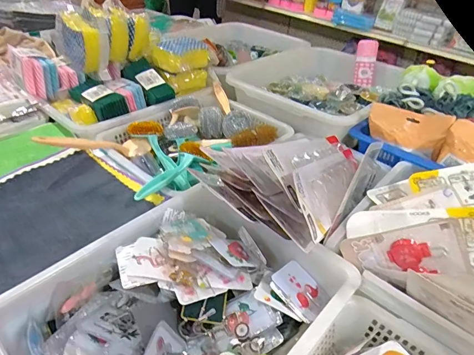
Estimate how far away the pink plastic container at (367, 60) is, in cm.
119.8
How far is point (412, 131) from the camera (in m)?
0.782
